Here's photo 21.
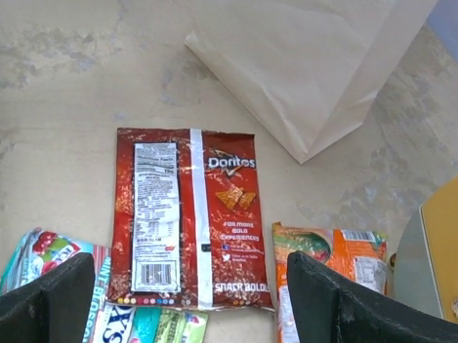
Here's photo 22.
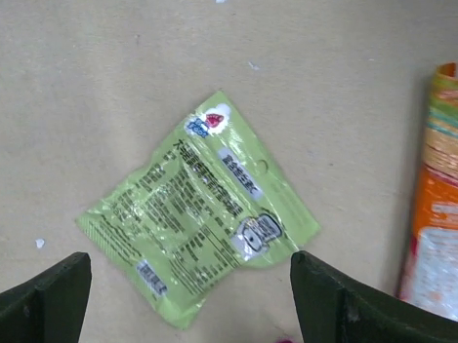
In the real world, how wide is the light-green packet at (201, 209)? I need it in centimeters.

My estimate is 10.1 cm.

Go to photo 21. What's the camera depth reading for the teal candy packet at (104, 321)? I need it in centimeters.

I'd estimate 38.1 cm.

